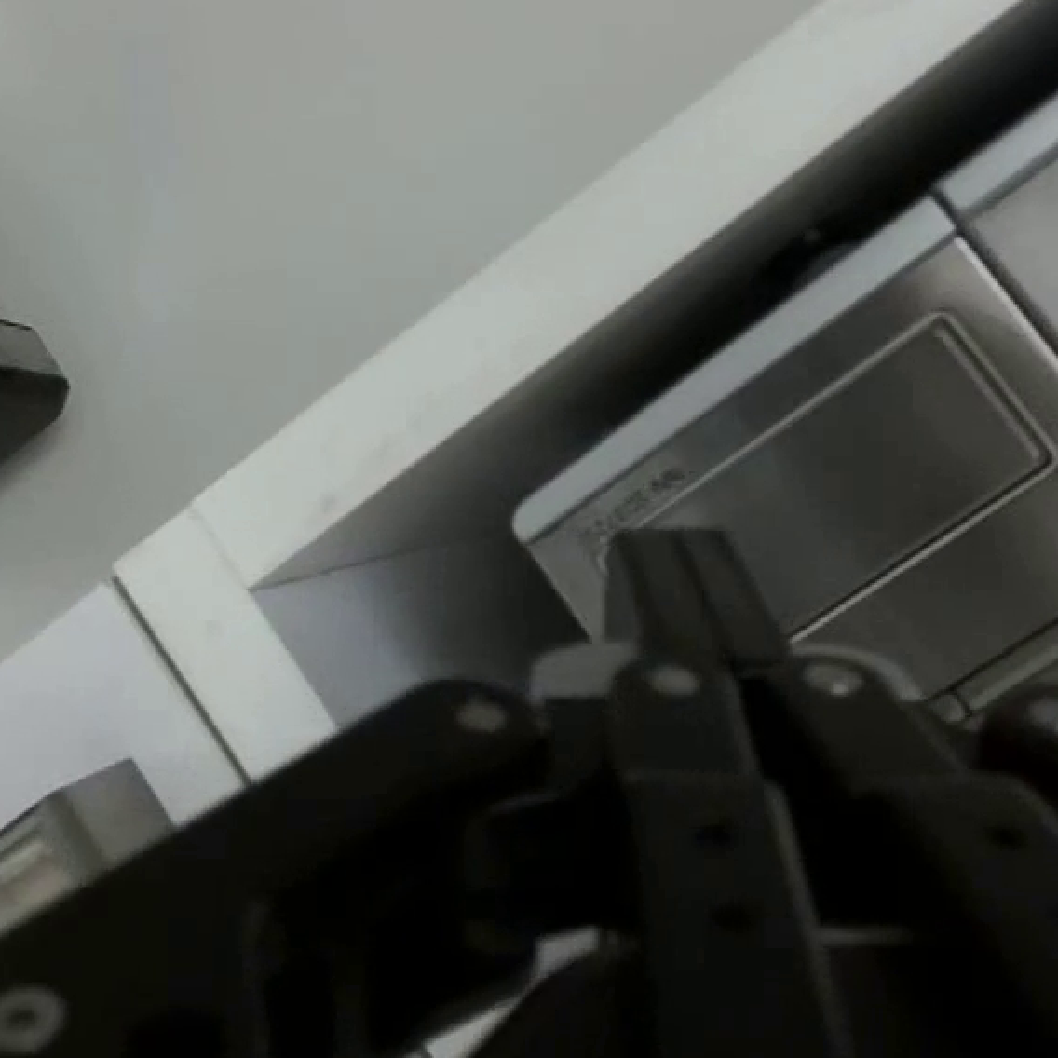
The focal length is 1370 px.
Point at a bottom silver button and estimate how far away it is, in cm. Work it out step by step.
Pixel: (883, 440)
Edge pixels: (786, 419), (883, 574)
Size in pixels = √((883 - 786)² + (574 - 419)²) = 183 px
Physical size ≈ 3.0 cm
Distance = focal length × physical size / size in pixels = 1370 × 3.0 / 183 = 22.5 cm
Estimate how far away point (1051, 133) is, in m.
0.213
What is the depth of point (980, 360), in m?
0.219
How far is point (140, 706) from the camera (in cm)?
24.6
